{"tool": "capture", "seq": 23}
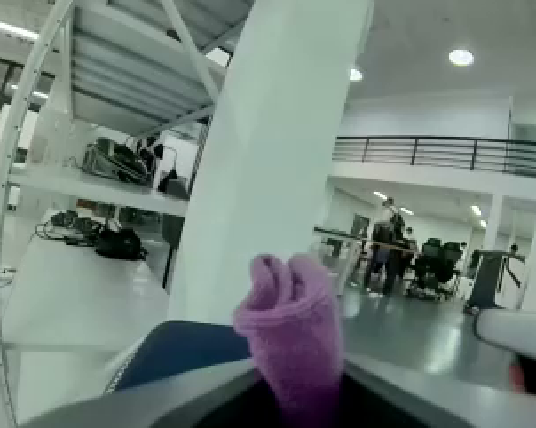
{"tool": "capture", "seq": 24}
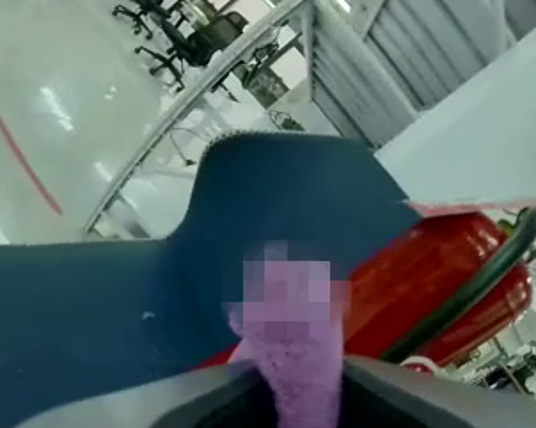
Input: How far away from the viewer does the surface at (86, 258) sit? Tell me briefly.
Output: Roughly 34.5cm from the viewpoint.
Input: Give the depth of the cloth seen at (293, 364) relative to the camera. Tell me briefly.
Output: Somewhere near 8.2cm.
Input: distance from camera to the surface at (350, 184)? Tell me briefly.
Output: Depth: 40.1cm.
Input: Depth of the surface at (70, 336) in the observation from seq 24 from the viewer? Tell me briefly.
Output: About 25.9cm.
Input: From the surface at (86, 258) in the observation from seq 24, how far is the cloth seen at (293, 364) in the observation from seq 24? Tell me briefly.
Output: Approximately 37.3cm.
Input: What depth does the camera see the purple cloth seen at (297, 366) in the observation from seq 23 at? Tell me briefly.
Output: About 8.0cm.
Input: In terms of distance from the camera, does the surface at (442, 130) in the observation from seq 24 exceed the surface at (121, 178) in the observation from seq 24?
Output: No
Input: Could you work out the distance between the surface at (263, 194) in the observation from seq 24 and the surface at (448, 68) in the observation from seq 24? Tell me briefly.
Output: About 110.5cm.
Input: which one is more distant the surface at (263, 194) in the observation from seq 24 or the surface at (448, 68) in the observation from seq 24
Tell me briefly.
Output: That's the surface at (448, 68) in the observation from seq 24.
